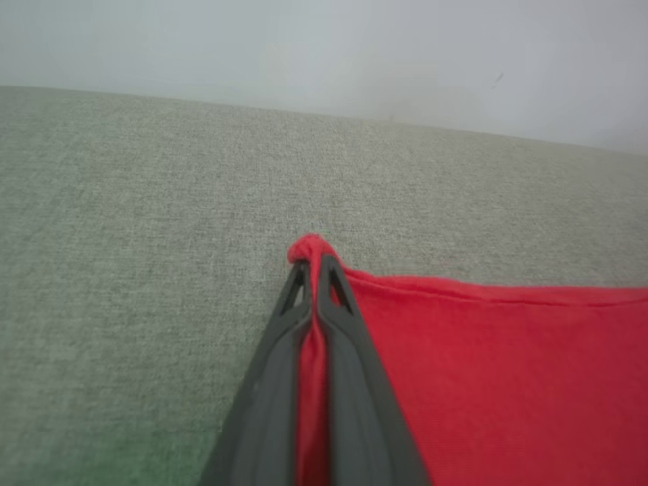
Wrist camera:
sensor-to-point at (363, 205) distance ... 6.2 inches.
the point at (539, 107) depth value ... 16.5 inches.
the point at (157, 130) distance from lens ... 7.0 inches.
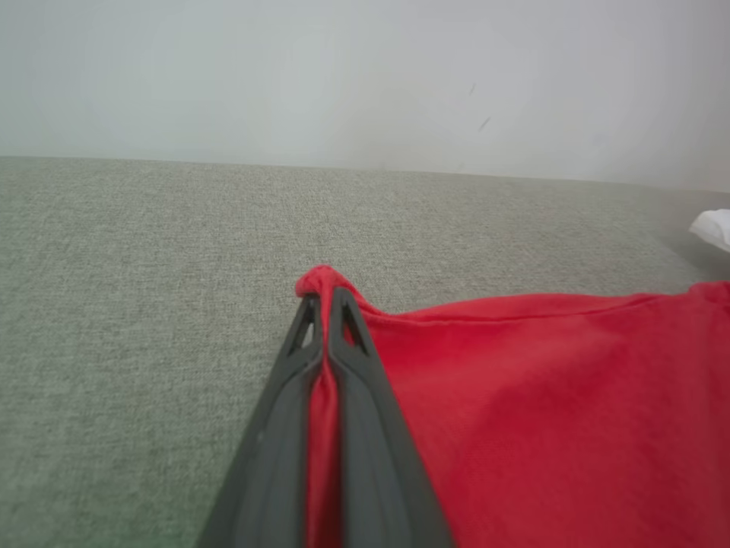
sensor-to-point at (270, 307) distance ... 5.3 inches.
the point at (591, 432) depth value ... 4.5 inches.
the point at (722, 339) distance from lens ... 6.0 inches.
